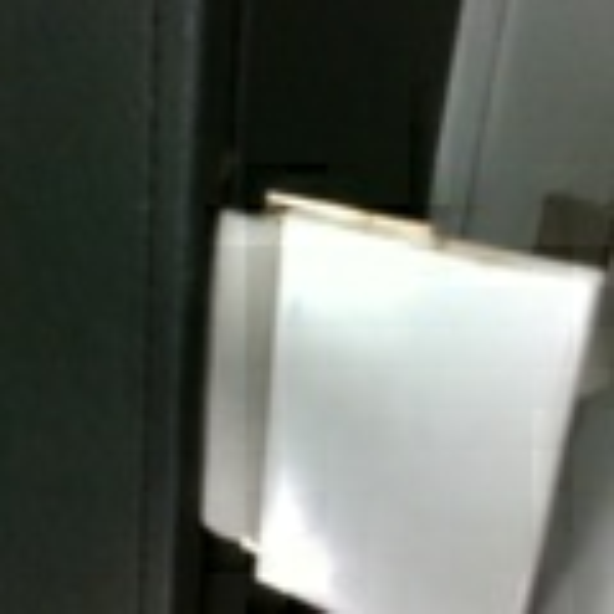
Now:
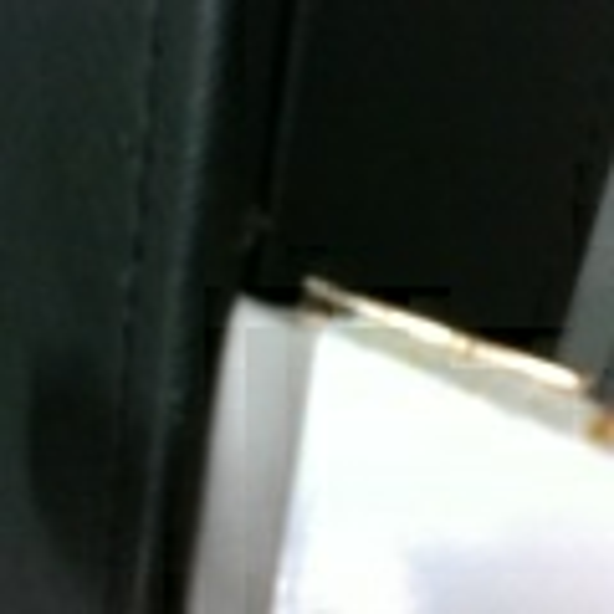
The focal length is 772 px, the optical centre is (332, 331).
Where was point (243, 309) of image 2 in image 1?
[225, 218]
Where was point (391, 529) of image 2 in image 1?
[337, 322]
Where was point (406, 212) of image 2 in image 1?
[316, 147]
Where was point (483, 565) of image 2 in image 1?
[388, 328]
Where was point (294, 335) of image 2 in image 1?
[262, 228]
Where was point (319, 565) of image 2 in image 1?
[298, 354]
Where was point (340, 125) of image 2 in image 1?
[272, 95]
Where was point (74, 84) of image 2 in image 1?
[86, 79]
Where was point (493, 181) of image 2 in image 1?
[367, 122]
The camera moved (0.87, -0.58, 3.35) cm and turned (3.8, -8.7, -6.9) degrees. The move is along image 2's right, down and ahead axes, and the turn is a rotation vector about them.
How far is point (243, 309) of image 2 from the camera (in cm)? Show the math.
In image 1: (225, 218)
Lens distortion: small
Without the rotation = (225, 218) rotated by (-3.8, 8.7, 6.9) degrees = (354, 266)
Shift in x = 354 − 243 = 111 px
Pixels from centre = 354 − 332 = 22 px
Depth = (focal length × move right − pixels from centre × move ahead) ÷ shift = (772 × 0.87 − 22 × 3.35) ÷ 111 = (671.64 − 73.7) ÷ 111 = 597.94 ÷ 111 = 5.4 cm
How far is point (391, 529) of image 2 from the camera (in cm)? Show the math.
In image 1: (337, 322)
Lens distortion: small
Without the rotation = (337, 322) rotated by (-3.8, 8.7, 6.9) degrees = (453, 381)
Shift in y = 381 − 529 = -148 px
Pixels from centre = 381 − 331 = 50 px
Depth = (focal length × move down − pixels from centre × move ahead) ÷ shift = (772 × (-0.58) − 50 × 3.35) ÷ (-148) = (-447.76 − 167.5) ÷ (-148) = -615.26 ÷ (-148) = 4.2 cm
